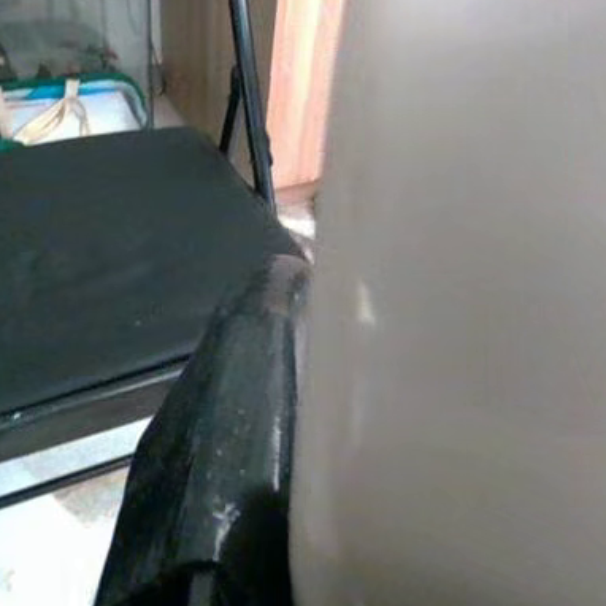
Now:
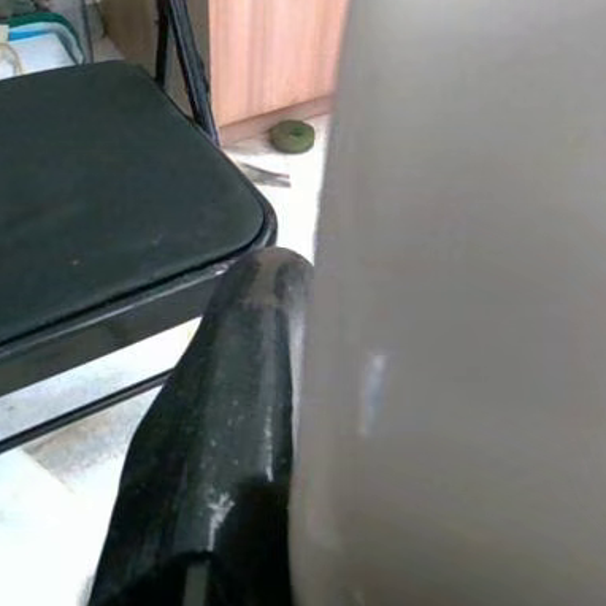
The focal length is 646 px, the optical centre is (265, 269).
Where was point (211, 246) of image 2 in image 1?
hidden
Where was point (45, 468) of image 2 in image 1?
[71, 514]
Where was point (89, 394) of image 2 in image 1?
[124, 447]
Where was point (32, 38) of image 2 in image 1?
[99, 95]
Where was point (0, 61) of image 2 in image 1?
[69, 114]
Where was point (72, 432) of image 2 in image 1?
[101, 482]
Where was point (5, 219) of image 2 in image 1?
[74, 274]
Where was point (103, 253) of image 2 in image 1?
[165, 315]
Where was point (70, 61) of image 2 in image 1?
[134, 120]
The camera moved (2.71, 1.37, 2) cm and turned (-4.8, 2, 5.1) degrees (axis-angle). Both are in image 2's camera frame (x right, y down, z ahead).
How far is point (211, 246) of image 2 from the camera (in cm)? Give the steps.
In image 1: hidden, so can't triangulate
Depth by eye ≈ 50.2 cm
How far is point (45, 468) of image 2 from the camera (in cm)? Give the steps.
In image 1: (71, 514)
Lens distortion: small
Corrected for the turn = (71, 514) rotated by (4.8, -2, -5.1) degrees = (72, 473)
Shift in x = 72 − 45 = 27 px
Pixels from centre = 72 − 265 = -193 px
Depth = (focal length × move right − pixels from centre × move ahead) ÷ shift = (646 × 2.71 − (-193) × 2) ÷ 27 = (1750.66 − (-386)) ÷ 27 = 2136.66 ÷ 27 = 79.1 cm
